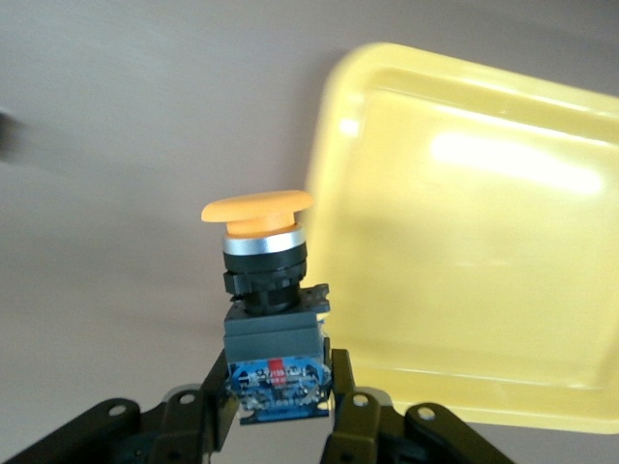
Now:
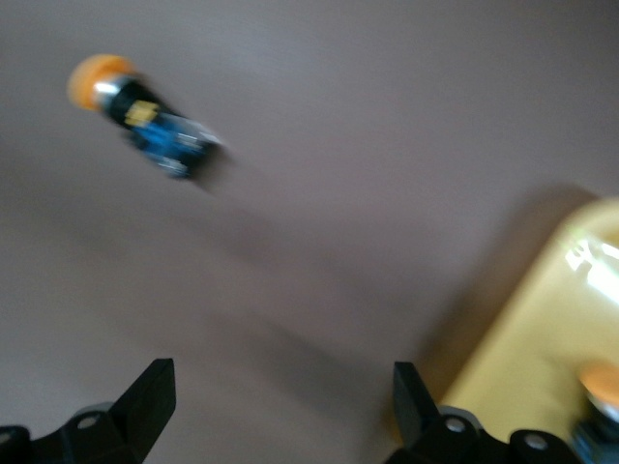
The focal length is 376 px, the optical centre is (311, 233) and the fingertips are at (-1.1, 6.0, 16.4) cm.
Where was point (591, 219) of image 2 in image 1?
[346, 73]
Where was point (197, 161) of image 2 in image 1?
out of view
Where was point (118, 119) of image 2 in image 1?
out of view
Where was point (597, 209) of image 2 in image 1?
[347, 60]
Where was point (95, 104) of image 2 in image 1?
out of view
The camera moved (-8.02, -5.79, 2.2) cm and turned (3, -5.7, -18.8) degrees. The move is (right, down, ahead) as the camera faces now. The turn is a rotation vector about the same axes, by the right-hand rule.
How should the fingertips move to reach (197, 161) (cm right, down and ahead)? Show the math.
Same point in image 1: out of view, so can't triangulate
Depth by eye ~ 23.4 cm
Right of the camera = (x - centre x) * depth / focal length = (197 - 311) * 23.4 / 376 = -7.1 cm
Down from the camera = (y - centre y) * depth / focal length = (161 - 233) * 23.4 / 376 = -4.5 cm
Offset = (right, down, depth) - fingertips = (-7.1, -4.5, 23.4) - (-1.1, 6.0, 16.4) = (-6.0, -10.5, 7.0) cm
Between the fingers? no
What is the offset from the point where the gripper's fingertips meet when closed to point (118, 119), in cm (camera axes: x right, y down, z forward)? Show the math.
Same point in image 1: out of view, so can't triangulate
Depth by eye ~ 21.7 cm
Right of the camera ~ -11.3 cm
Down from the camera ~ -6.7 cm
Offset = (right, down, depth) - fingertips = (-11.3, -6.7, 21.7) - (-1.1, 6.0, 16.4) = (-10.2, -12.7, 5.3) cm
Between the fingers? no
